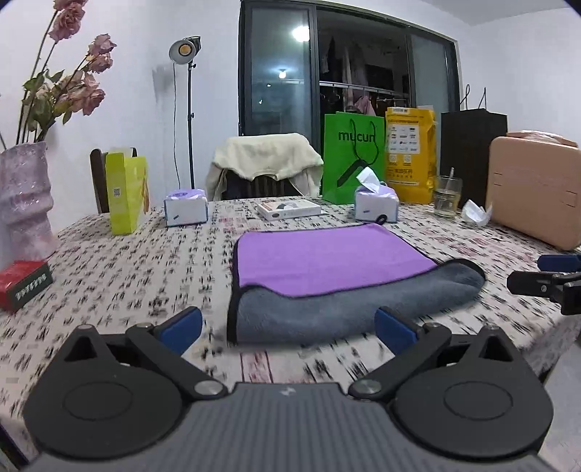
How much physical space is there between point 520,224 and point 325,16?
2.59 m

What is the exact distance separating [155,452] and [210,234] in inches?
19.93

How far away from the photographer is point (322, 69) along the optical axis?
117.45 inches

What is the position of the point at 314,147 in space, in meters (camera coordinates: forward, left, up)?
(2.252, -0.223, 0.814)

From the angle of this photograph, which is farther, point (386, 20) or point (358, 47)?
point (358, 47)

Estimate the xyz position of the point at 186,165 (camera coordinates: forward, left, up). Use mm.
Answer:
(1755, 717, 530)

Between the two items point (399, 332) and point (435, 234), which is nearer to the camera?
point (399, 332)

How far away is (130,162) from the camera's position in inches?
20.33

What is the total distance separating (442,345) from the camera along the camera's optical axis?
7.6 cm

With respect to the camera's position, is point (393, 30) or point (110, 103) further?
point (393, 30)

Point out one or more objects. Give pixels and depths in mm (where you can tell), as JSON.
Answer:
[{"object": "glass", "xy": [448, 196]}, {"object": "flat white box", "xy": [288, 211], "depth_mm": 616}, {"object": "yellow bag", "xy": [410, 160], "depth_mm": 765}, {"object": "green bag", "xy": [353, 156], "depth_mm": 741}, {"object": "pink case", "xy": [533, 189]}, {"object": "vase", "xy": [21, 200]}]

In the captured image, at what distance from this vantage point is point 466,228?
54.1 cm

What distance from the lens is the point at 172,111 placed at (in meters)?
1.62

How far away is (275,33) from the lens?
72.32 inches

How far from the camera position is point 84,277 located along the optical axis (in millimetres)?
327

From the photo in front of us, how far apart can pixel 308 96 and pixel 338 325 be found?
7.567 ft

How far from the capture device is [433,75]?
221.0 centimetres

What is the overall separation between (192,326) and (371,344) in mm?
158
